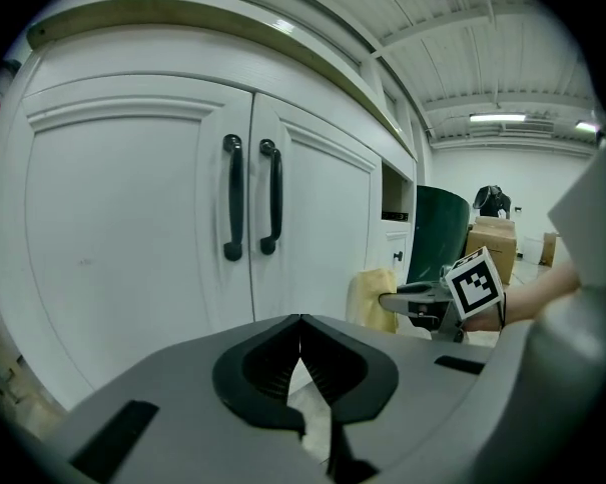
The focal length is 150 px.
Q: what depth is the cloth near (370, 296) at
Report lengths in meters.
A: 0.268 m
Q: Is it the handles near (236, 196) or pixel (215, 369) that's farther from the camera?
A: The handles near (236, 196)
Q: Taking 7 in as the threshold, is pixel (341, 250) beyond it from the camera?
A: Yes
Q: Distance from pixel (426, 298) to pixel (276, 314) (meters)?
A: 0.219 m
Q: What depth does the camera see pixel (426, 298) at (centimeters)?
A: 18.6 cm
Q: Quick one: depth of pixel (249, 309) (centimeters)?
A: 16.1 cm
